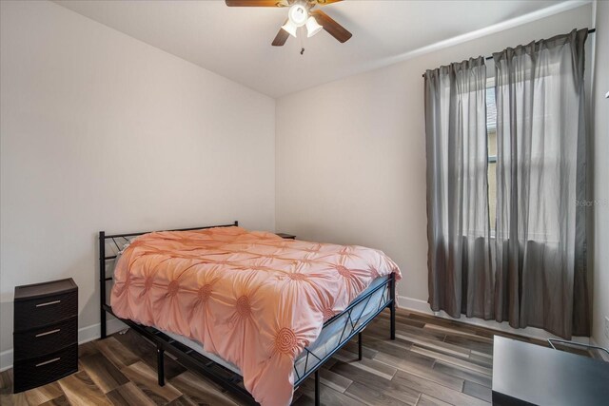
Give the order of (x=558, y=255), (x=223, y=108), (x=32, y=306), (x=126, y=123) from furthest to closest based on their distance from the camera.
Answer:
(x=223, y=108), (x=126, y=123), (x=558, y=255), (x=32, y=306)

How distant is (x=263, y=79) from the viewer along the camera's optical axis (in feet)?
11.7

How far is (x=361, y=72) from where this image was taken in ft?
10.9

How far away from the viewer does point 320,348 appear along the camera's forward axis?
4.88 feet

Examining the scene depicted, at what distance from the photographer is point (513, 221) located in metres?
2.30

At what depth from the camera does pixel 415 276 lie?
2.98m

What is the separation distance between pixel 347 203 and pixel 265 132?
1.74 metres

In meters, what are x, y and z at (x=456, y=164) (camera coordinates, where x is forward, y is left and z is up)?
(2.58, -1.48, 0.37)

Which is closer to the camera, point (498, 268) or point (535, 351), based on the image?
point (535, 351)

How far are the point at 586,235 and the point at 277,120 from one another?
3.76m

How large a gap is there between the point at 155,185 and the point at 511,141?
3.44 meters

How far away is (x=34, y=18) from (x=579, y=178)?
445 cm

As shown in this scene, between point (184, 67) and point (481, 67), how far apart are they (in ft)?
10.2

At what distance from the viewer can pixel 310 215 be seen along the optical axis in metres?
3.83

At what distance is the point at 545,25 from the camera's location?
7.54 ft

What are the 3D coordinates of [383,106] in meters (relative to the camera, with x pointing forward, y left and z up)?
(3.16, -0.95, 1.15)

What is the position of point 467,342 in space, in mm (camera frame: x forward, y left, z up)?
(2275, -1401, -1201)

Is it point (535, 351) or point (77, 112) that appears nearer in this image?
point (535, 351)

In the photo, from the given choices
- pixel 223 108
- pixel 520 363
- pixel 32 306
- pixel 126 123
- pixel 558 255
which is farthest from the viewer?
pixel 223 108

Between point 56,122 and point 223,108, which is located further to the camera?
point 223,108

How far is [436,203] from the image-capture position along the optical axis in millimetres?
2689

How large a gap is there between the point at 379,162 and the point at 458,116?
3.04 ft

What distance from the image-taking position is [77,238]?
7.51ft
